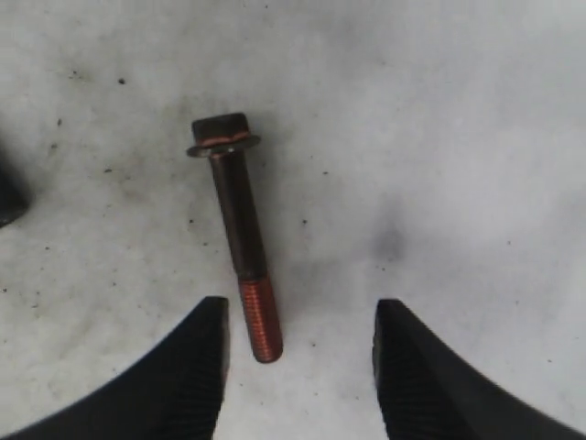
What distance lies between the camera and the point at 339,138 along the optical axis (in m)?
0.133

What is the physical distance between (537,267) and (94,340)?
5.42 inches

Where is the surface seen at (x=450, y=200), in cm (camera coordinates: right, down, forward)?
(4.7, 0.0, 13.6)

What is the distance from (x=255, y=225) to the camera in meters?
0.129

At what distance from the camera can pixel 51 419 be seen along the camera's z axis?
6.4 cm

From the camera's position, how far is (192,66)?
0.424 ft

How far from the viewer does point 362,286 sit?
14.0cm

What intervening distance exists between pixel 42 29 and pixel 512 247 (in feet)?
0.492

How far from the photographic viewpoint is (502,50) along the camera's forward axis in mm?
129

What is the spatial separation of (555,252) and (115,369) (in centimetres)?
14.0

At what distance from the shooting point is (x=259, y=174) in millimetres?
134

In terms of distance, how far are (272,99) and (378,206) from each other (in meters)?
0.045

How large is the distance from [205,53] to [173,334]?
3.06 inches

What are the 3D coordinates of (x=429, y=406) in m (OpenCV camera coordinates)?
(0.025, 0.038, 0.085)

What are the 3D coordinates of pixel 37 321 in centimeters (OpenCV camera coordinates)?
(-7.9, 3.7, 14.0)

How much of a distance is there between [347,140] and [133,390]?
0.286 ft

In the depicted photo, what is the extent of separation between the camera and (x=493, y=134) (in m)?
0.133

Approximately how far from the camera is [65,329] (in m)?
0.141
